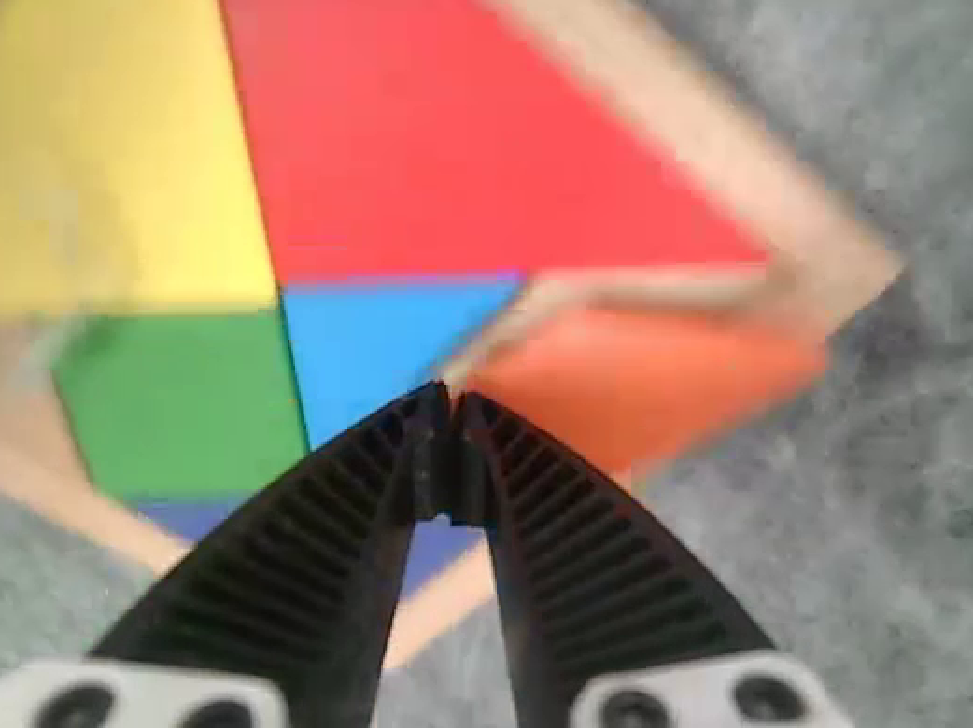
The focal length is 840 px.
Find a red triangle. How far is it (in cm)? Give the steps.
Pixel: (419, 144)
Opposite edges: (278, 271), (501, 19)
Size in pixels = √((501 - 278)² + (271 - 19)²) = 337 px
Physical size ≈ 4.9 cm
Depth = focal length × physical size / size in pixels = 840 × 4.9 / 337 = 12.2 cm
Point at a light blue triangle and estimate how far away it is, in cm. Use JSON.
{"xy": [366, 340], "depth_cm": 13.0}
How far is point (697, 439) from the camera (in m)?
0.14
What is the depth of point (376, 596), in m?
0.10
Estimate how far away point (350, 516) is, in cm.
10.0
